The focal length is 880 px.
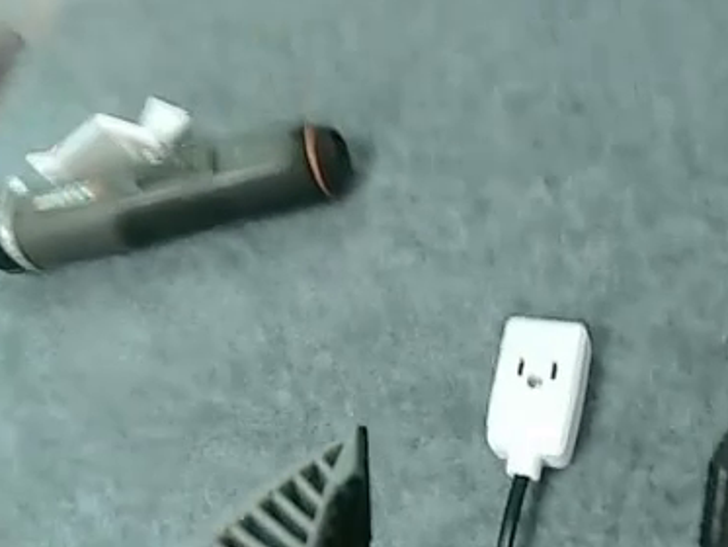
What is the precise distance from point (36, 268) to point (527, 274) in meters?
0.220

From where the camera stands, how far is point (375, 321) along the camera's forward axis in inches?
14.00

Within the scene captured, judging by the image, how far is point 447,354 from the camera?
33.8cm

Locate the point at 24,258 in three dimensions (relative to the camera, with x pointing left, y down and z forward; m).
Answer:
(0.147, -0.006, 0.406)

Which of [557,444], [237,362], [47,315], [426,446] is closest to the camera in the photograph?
[557,444]

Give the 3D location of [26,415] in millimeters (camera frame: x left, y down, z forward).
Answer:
(142, 60, 392)

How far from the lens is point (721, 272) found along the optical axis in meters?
0.315

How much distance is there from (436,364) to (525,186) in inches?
3.33

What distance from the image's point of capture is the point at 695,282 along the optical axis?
317 mm

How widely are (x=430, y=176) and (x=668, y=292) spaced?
115 millimetres

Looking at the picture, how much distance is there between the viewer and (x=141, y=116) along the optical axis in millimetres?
452

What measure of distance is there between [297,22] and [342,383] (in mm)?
198

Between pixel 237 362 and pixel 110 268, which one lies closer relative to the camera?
pixel 237 362

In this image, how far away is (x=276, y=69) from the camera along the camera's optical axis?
439mm

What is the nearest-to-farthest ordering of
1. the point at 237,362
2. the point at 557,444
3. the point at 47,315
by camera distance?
1. the point at 557,444
2. the point at 237,362
3. the point at 47,315

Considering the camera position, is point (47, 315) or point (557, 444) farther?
point (47, 315)

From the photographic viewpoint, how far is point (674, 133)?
0.349m

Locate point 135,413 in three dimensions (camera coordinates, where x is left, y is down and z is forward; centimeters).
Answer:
(9.3, 5.8, 37.4)

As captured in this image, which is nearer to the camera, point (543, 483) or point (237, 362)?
point (543, 483)

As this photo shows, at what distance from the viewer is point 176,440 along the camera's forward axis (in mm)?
362

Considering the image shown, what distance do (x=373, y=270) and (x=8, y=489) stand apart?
174 mm

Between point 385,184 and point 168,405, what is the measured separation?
129 millimetres

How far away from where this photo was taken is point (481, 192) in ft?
1.204
